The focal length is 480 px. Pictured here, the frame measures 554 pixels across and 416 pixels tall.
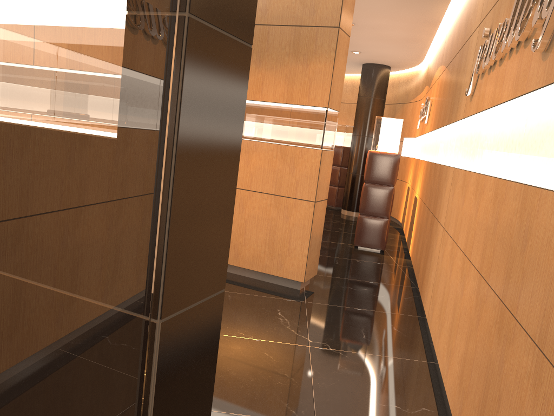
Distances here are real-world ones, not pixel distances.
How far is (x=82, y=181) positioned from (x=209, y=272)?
0.73 meters

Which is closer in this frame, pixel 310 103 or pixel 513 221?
pixel 513 221

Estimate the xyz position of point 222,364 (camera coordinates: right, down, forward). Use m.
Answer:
(-0.36, 1.03, 3.16)

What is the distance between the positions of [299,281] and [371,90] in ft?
21.5

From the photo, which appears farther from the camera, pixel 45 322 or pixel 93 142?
pixel 93 142

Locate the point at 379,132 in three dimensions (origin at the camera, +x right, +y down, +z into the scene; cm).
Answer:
(151, -111, 708)

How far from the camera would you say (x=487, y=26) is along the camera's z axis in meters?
3.48

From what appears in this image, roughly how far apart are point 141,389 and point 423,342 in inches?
121

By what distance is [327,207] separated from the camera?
11.6 m

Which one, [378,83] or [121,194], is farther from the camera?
[378,83]

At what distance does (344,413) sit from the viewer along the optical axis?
2765 mm

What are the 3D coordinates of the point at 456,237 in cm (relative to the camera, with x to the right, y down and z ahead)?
(127, 21, 341)

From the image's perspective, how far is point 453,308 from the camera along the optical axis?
10.3 feet

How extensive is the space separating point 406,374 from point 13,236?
307 cm

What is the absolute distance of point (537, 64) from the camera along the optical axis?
2.10 m

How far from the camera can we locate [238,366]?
3158 mm

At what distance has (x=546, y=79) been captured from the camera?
1.94 metres

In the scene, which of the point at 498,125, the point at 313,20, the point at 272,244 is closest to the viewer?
the point at 498,125

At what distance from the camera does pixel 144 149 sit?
4.04 feet

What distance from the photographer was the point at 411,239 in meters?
6.89

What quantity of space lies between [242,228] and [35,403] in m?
4.13

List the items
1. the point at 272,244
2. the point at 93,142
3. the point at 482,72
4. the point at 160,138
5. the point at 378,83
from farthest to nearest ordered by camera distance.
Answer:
the point at 378,83 → the point at 272,244 → the point at 482,72 → the point at 160,138 → the point at 93,142

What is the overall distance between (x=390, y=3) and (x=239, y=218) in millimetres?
3302
